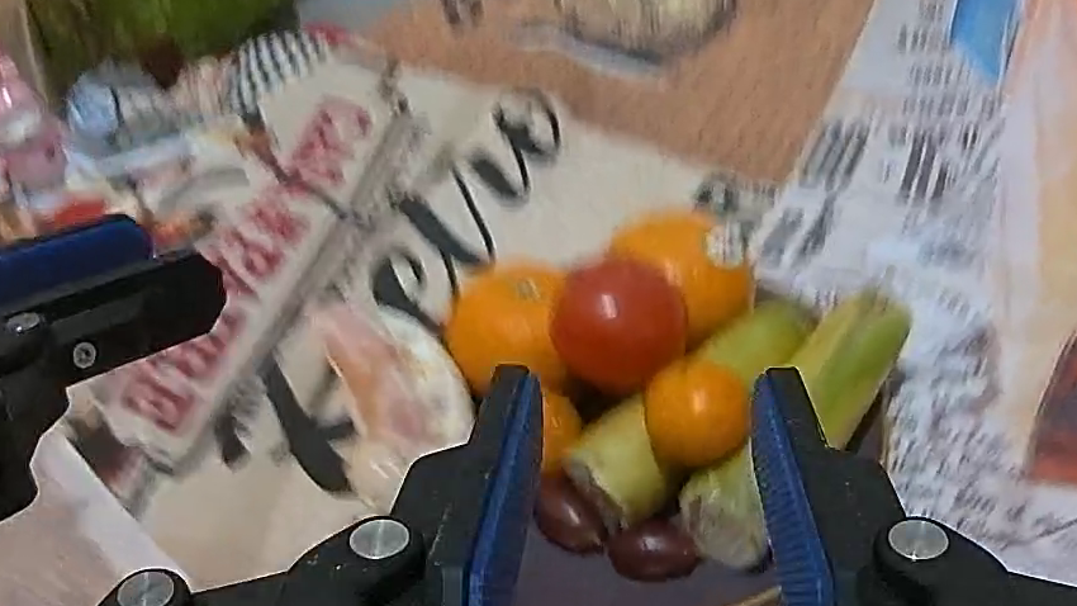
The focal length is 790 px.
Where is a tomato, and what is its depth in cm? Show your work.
Position in the image: (616, 326)
Edges: (565, 363), (667, 279)
Size in pixels = sqrt((667 - 565)^2 + (363 - 279)^2) = 132 px
Actual size ≈ 4.5 cm
Distance = focal length * actual size / size in pixels = 790 * 4.5 / 132 = 26.9 cm
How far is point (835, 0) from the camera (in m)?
0.543
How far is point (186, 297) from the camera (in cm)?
14.1
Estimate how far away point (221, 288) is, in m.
0.150
